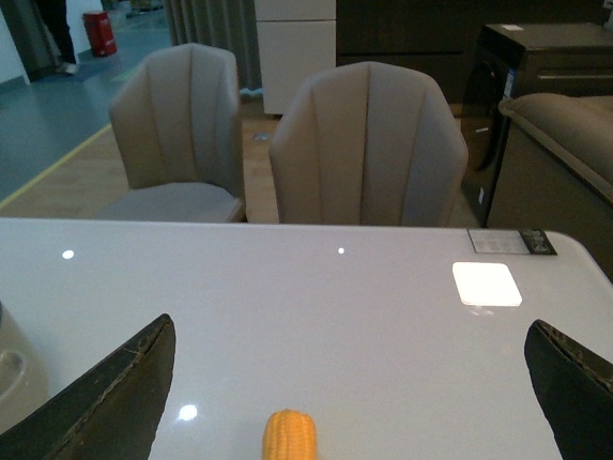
> Depth reading at the spot at (550, 415)?
3.5 inches.
> The spot at (497, 318) to the spot at (420, 394), how far?
7.3 inches.
> Which sits further from the lens, the spot at (497, 318) or the spot at (282, 198)?
The spot at (282, 198).
> Does the camera see the spot at (420, 394) from a shorter distance than the spot at (101, 437)? Write 1 for yes and 0 for no.
0
